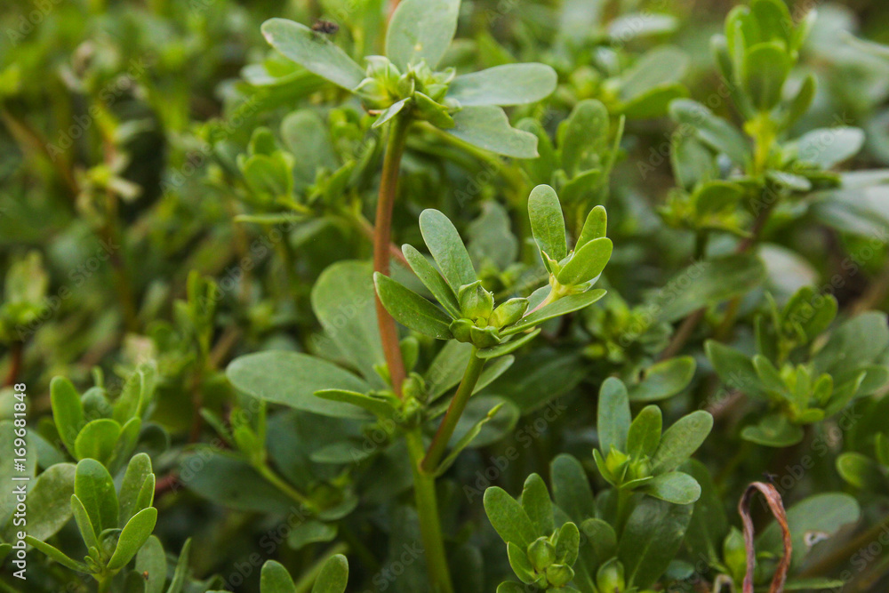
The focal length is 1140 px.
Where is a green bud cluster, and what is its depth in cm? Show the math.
Position in the image: (408, 89)
Edges: (365, 77), (458, 105)
Apparent size = √((458 - 365)² + (105 - 77)²) = 97 px
Real size ≈ 1.5 cm
Distance from the camera = focal length × real size / apparent size = 1140 × 1.5 / 97 = 17.6 cm
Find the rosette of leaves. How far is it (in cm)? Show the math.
Position in the image: (479, 301)
Edges: (387, 308), (611, 250)
Apparent size = √((611 - 387)² + (308 - 250)²) = 231 px
Real size ≈ 3.3 cm
Distance from the camera = focal length × real size / apparent size = 1140 × 3.3 / 231 = 16.3 cm
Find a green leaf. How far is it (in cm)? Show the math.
Position in the image: (295, 381)
Edges: (228, 367), (366, 390)
Apparent size = √((366 - 228)² + (390 - 367)²) = 140 px
Real size ≈ 2.3 cm
Distance from the camera = focal length × real size / apparent size = 1140 × 2.3 / 140 = 18.7 cm
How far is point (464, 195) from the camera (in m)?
0.230
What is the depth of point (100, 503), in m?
0.172
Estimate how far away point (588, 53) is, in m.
0.243
